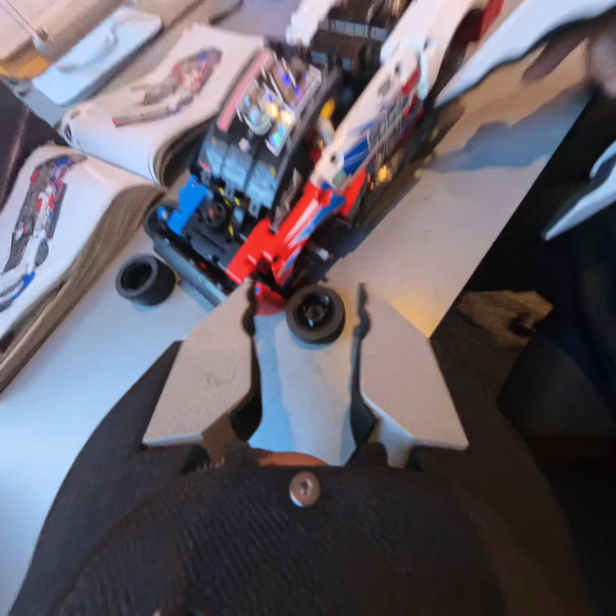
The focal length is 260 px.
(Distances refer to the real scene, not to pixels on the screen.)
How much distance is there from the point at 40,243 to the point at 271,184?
11.04 inches

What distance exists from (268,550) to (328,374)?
0.141m

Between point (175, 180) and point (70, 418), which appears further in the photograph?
point (175, 180)

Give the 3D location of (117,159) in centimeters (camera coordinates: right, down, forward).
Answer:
(-21.2, -16.6, 28.8)

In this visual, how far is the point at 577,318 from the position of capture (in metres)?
0.344

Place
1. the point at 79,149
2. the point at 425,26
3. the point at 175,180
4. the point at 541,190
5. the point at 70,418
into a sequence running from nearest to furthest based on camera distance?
the point at 425,26
the point at 70,418
the point at 175,180
the point at 79,149
the point at 541,190

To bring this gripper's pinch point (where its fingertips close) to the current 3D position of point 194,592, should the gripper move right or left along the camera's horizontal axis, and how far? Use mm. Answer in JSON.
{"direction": "left", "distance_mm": 17}

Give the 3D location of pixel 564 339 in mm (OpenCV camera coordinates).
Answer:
(362, 45, 365)

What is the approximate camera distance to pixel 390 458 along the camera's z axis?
68 mm

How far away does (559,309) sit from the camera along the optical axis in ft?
1.236

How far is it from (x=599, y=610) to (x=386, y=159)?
14.44 inches

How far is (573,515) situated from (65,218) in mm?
555

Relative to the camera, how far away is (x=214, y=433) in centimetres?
6.4

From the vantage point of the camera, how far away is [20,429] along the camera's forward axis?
0.216 meters

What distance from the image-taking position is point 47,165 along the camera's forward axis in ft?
0.978

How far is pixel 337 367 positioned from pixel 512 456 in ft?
0.413

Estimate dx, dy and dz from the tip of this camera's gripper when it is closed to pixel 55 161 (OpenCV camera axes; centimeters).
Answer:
(-29.0, -15.3, 14.5)

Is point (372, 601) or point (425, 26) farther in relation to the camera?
point (425, 26)

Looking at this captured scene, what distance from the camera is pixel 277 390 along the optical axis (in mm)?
185

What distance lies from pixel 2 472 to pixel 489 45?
461 mm

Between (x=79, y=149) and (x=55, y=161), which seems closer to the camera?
(x=55, y=161)

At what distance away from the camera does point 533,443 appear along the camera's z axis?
1.044ft

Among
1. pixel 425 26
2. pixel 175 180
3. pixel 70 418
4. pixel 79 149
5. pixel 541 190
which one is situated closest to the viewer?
pixel 425 26

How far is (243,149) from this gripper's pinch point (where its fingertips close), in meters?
0.094

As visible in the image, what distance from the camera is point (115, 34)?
17.83 inches

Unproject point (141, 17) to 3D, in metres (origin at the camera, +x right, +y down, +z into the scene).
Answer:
(-0.293, -0.513, 0.456)

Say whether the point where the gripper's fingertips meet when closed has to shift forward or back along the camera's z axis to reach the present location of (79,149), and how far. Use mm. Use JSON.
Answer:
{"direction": "forward", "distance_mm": 175}
